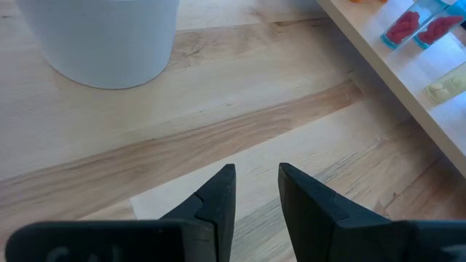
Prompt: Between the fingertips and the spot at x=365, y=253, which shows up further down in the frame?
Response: the spot at x=365, y=253

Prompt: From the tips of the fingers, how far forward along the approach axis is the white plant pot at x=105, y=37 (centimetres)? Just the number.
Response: 4.3

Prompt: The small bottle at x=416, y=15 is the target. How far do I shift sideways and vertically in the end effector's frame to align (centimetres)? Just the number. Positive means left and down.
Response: (-16.7, -8.6)

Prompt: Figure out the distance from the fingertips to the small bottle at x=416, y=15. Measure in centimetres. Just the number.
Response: 24.6

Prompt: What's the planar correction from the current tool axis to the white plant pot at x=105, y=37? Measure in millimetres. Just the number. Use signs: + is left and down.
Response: (82, -61)

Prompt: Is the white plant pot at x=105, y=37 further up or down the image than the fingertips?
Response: up

